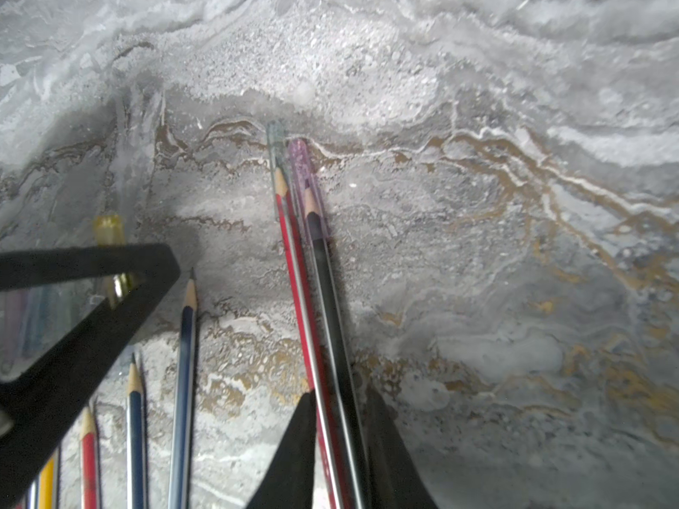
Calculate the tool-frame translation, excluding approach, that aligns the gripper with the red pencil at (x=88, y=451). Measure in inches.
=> 5.4 left / 2.8 down
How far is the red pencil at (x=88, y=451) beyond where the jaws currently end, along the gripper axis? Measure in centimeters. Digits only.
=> 2.8
